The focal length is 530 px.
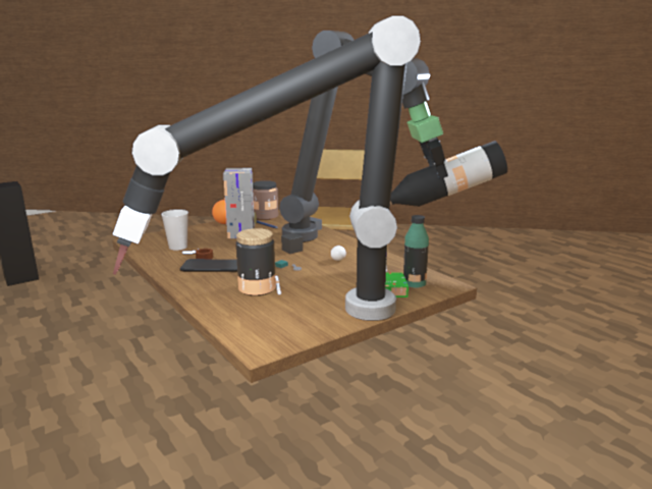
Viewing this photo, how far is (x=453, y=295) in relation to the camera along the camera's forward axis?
120.3 centimetres

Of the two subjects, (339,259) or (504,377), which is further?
(504,377)

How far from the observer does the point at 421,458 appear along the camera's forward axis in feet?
6.487

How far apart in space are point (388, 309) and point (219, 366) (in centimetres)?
169.6

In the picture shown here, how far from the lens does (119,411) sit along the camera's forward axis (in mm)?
2258

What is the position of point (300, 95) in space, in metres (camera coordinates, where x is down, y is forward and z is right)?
(-0.268, 0.956, -0.047)

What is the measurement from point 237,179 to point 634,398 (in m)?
1.975

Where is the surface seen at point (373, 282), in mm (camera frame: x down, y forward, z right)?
(77, 1080, 96)

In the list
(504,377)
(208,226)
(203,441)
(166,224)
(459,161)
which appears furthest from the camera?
(504,377)

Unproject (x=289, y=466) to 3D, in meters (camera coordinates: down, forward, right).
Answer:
(0.810, 1.946, -0.132)

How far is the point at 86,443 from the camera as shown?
206.6 centimetres

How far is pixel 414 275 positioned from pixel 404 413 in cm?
119.1

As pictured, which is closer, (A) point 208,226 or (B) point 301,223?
(B) point 301,223

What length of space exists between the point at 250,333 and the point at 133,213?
31.6 centimetres

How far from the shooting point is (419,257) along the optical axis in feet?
4.007

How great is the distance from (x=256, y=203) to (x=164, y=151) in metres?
0.812

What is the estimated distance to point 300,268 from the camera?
1356mm

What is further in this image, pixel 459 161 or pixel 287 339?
pixel 459 161

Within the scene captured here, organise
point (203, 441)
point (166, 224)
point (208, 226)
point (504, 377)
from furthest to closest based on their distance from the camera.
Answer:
1. point (504, 377)
2. point (203, 441)
3. point (208, 226)
4. point (166, 224)

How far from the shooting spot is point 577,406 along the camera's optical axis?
226.9 cm

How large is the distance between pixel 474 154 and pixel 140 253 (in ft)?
3.059

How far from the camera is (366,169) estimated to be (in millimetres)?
1018

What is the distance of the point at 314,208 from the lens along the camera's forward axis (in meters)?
1.578
